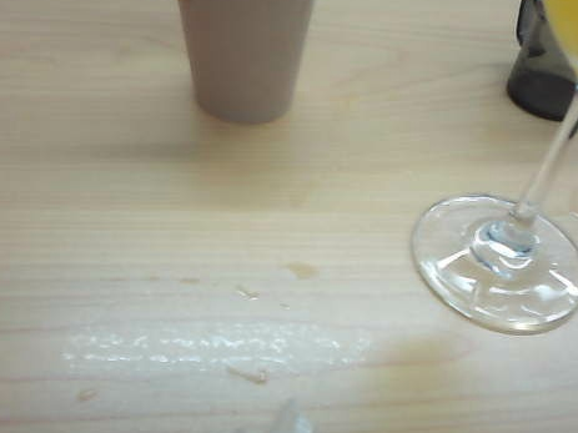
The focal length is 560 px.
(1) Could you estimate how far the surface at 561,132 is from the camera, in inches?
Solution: around 8.2 in
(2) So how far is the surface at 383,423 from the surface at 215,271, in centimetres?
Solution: around 8.8 cm
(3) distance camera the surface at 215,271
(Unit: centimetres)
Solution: around 22.8 cm
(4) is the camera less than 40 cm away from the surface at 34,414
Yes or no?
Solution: yes
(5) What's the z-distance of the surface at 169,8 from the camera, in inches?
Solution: around 14.4 in
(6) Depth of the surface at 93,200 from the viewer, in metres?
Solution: around 0.249 m
